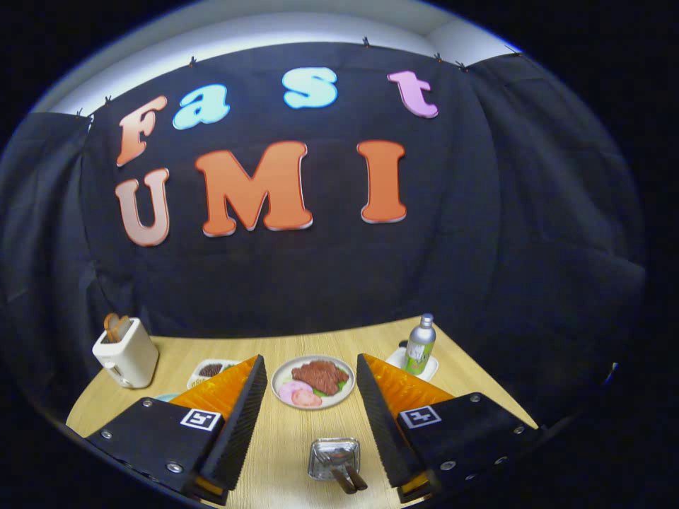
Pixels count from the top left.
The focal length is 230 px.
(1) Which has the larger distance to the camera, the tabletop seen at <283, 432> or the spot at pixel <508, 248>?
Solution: the spot at pixel <508, 248>
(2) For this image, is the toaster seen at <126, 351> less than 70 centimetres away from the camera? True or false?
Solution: true
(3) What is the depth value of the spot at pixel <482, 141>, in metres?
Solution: 0.648 metres
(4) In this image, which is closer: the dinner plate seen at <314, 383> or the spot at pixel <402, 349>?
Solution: the dinner plate seen at <314, 383>
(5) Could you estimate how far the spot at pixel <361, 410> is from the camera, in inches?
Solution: 15.2 inches
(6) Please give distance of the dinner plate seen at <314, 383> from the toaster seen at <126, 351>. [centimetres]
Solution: 49.1 centimetres
